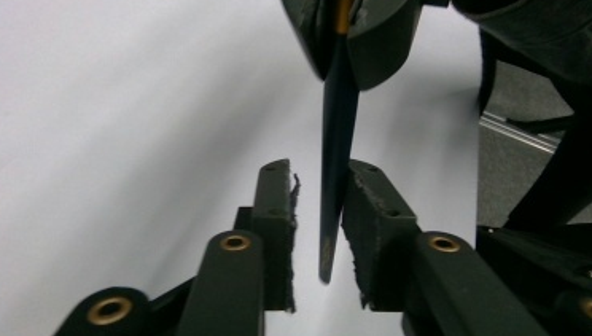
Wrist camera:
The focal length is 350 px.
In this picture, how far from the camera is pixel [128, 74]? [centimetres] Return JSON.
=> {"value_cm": 24.8}
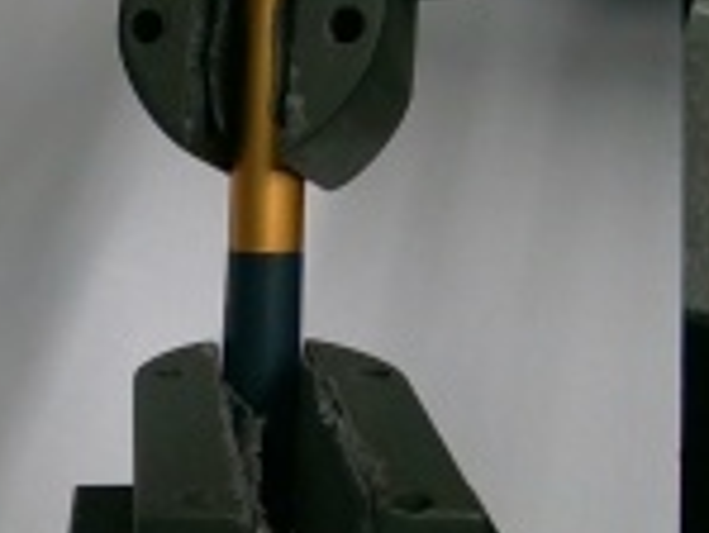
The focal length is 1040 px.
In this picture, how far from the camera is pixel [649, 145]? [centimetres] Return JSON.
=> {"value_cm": 28.2}
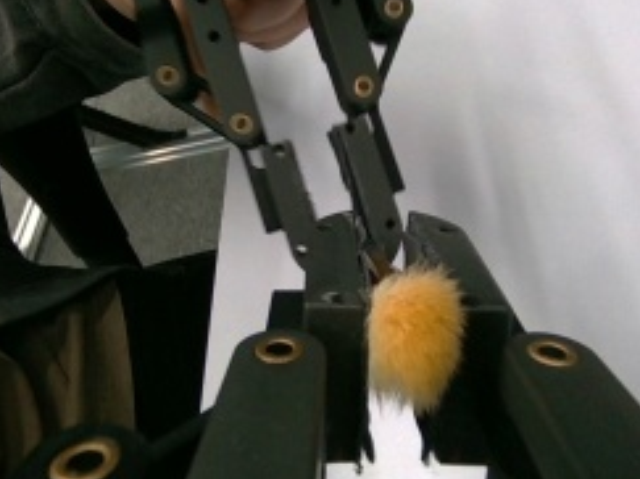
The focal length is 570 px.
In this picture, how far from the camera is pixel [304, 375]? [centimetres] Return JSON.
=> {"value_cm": 6.6}
